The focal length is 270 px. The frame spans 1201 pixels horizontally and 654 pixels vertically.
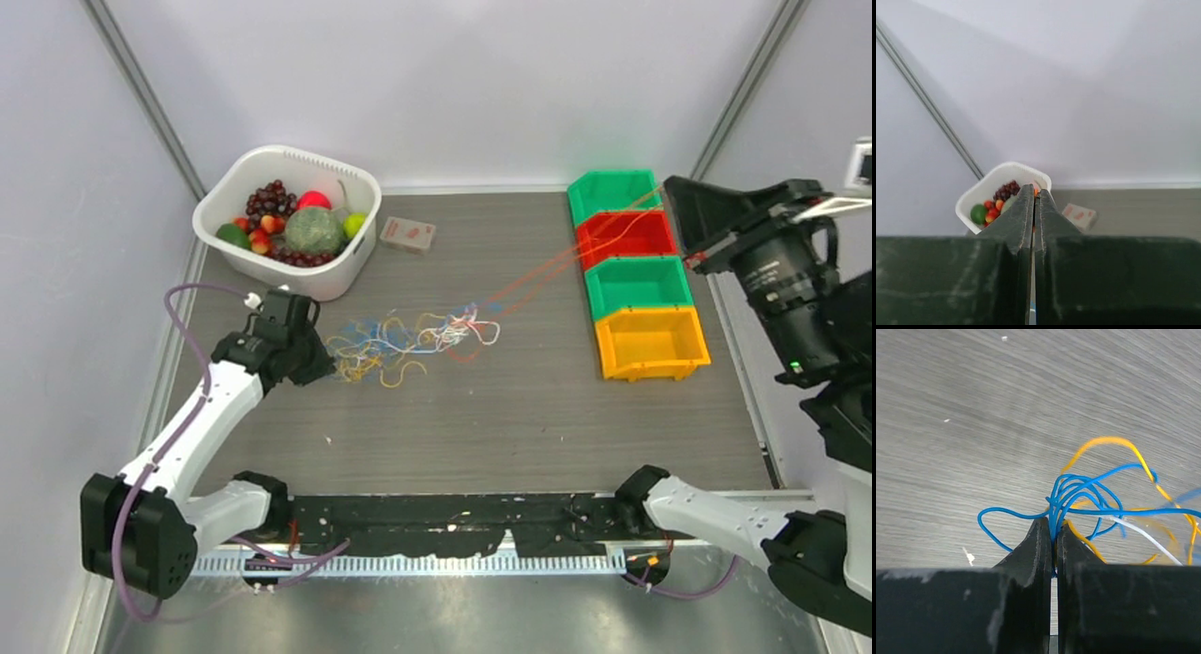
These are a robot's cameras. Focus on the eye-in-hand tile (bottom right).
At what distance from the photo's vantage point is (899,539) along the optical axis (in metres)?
0.23

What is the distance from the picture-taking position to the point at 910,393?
19.1 cm

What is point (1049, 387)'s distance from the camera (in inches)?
8.43

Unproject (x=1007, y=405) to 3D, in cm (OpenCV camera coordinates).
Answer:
(-2.4, -6.8, 21.1)

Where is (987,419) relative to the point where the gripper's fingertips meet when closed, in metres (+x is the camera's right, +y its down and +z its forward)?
(-0.048, -0.075, 0.062)

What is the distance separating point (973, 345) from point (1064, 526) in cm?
14.6

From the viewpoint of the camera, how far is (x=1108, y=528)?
282 millimetres

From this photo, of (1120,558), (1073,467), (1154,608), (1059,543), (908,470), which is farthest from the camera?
(1120,558)

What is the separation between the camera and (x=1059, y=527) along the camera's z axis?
127 millimetres

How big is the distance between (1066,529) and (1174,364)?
0.677ft

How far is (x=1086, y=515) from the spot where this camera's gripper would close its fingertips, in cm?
13.1

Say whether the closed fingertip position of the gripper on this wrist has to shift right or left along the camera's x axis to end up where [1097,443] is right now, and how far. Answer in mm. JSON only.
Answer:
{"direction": "right", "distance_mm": 46}

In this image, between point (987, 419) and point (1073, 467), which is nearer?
point (987, 419)

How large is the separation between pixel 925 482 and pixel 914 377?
77 millimetres

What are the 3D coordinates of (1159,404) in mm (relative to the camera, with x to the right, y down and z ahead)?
(117, -83, 246)

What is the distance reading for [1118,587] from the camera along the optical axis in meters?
0.03

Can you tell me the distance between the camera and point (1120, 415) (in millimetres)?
240

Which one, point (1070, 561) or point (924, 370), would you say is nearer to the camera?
point (1070, 561)

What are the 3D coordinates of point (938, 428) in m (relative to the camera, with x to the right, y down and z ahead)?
(-0.074, -0.047, 0.205)

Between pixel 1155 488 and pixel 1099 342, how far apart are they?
0.16 metres

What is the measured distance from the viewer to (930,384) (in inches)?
7.58

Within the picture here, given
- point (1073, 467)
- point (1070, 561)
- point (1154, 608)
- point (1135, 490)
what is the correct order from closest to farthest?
point (1154, 608)
point (1070, 561)
point (1073, 467)
point (1135, 490)

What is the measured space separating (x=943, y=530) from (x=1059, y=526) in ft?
0.47

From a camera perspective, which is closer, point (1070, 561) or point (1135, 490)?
point (1070, 561)

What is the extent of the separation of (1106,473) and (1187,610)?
0.770 feet

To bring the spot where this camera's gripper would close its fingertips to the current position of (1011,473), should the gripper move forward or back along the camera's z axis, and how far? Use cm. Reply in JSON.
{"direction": "forward", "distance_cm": 8.4}

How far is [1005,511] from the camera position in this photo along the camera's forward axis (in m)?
0.24
